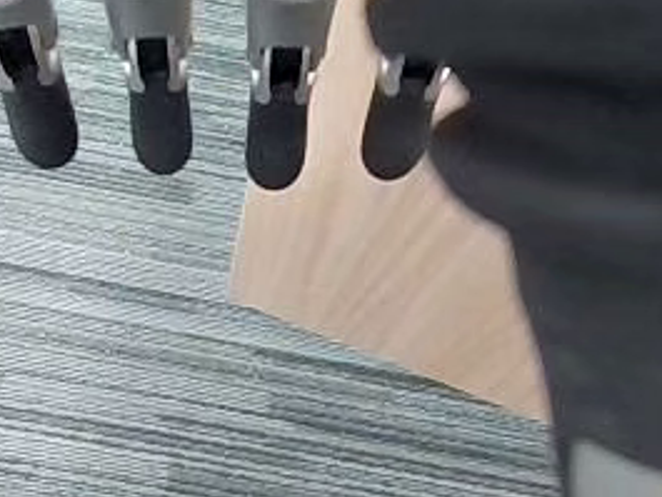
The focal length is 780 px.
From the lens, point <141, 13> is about 15.1 cm away.
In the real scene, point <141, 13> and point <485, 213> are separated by 10.0 cm, point to point.
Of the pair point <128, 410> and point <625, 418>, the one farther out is point <128, 410>.
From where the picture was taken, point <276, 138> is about 18.1 cm away.
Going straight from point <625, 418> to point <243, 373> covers 54.5 cm.
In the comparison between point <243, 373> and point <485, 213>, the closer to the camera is point <485, 213>.
